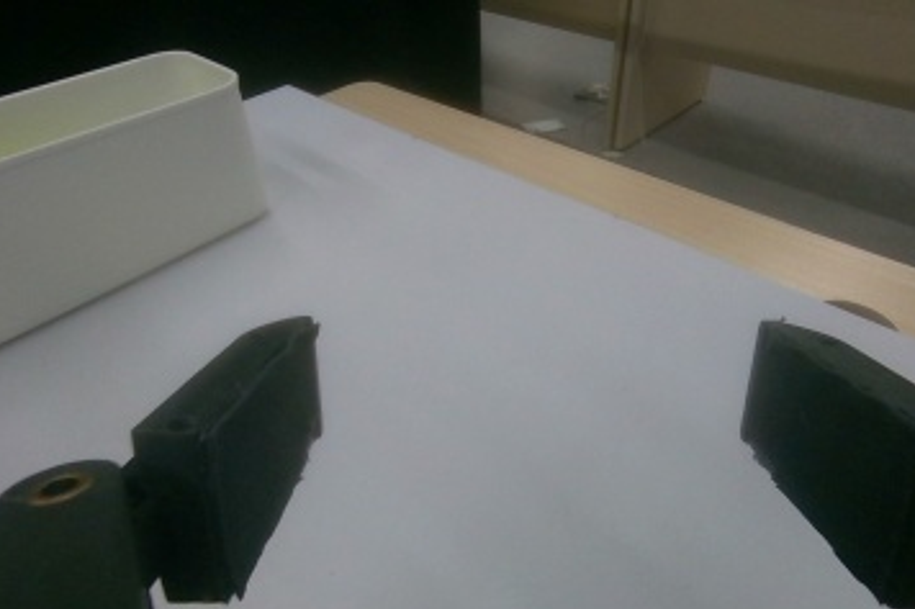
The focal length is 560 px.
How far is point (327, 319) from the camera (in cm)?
31.6
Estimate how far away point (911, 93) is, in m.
1.241
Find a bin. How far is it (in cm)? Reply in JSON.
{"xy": [93, 194], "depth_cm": 30.5}
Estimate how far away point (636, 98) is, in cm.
174.5
